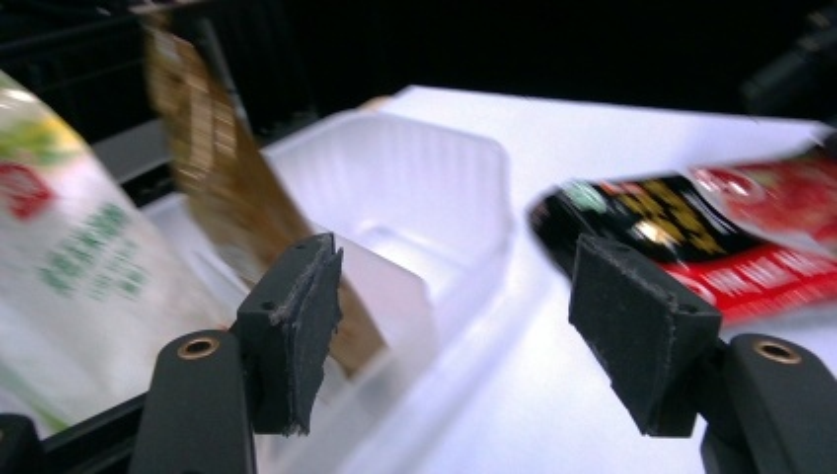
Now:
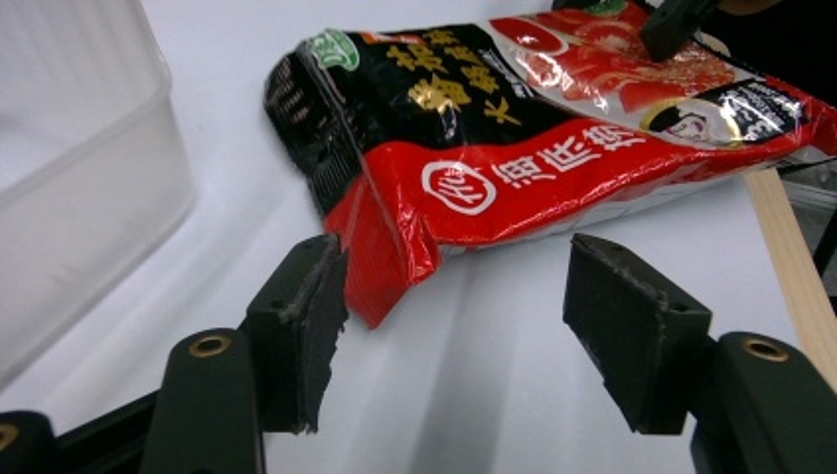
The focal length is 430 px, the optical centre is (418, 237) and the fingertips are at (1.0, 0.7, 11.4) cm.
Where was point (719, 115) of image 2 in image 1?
out of view
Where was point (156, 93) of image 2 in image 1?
[500, 236]
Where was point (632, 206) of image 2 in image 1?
[823, 310]
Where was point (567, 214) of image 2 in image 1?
[764, 310]
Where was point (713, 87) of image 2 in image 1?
out of view
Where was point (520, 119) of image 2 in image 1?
[725, 249]
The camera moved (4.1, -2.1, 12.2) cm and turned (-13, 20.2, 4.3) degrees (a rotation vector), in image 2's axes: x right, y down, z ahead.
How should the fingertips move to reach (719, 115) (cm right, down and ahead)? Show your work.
Match in image 1: out of view, so can't triangulate
Depth ≈ 17.6 cm
Right of the camera ≈ 12.5 cm
Down from the camera ≈ -5.0 cm
From the fingertips = (right, down, depth) - fingertips = (12.5, -5.0, 17.6) - (1.0, 0.7, 11.4) = (11.5, -5.7, 6.2) cm
Between the fingers? no
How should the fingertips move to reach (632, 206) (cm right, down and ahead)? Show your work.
Match in image 1: (823, 310)
Lens distortion: small, but the point shifts too little to triangulate reliably
Depth ≈ 16.5 cm
Right of the camera = (x - centre x) · depth / focal length = (632 - 418) · 16.5 / 430 = 8.2 cm
Down from the camera = (y - centre y) · depth / focal length = (206 - 237) · 16.5 / 430 = -1.2 cm
From the fingertips = (right, down, depth) - fingertips = (8.2, -1.2, 16.5) - (1.0, 0.7, 11.4) = (7.2, -1.9, 5.1) cm
Between the fingers? no
